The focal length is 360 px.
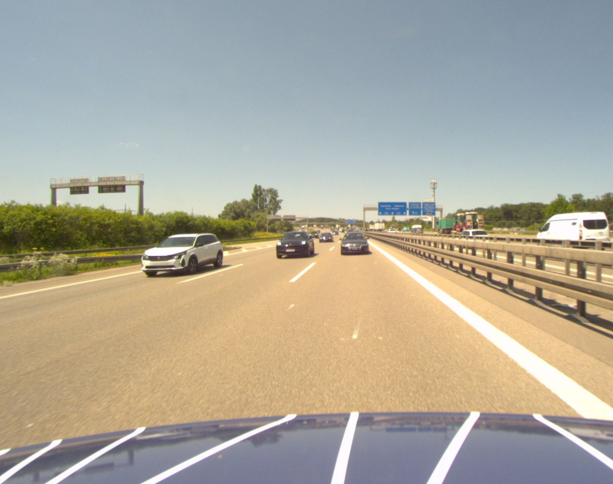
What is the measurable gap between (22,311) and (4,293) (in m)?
4.59

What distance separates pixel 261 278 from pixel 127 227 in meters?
36.7

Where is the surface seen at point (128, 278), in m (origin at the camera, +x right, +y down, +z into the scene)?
(-6.99, 1.46, 15.54)

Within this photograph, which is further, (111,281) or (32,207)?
(32,207)

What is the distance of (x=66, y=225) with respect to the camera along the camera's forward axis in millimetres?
37367

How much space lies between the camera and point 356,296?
8.84 metres

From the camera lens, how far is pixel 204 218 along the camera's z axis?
2328 inches

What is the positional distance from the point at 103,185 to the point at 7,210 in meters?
27.2

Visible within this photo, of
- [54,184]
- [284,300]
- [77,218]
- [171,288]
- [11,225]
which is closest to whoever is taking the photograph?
[284,300]

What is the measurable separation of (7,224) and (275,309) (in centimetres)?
3471

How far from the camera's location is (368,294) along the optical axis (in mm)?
9035

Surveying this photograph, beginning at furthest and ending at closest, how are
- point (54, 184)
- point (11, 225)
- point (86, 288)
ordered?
point (54, 184)
point (11, 225)
point (86, 288)

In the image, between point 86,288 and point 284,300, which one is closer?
point 284,300

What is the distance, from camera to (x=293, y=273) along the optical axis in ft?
47.7

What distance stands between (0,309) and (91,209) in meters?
38.9

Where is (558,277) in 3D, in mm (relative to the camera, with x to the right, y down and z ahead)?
(8275, 1190, 10658)

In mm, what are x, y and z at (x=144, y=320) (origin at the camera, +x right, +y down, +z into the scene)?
(-3128, 1556, 7638)

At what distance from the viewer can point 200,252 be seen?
15.7 m

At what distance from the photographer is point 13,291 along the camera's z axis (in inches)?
529

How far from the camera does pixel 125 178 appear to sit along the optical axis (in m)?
60.2

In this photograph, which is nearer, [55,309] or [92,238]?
[55,309]

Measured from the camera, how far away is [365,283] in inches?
430

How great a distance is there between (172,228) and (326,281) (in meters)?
44.9
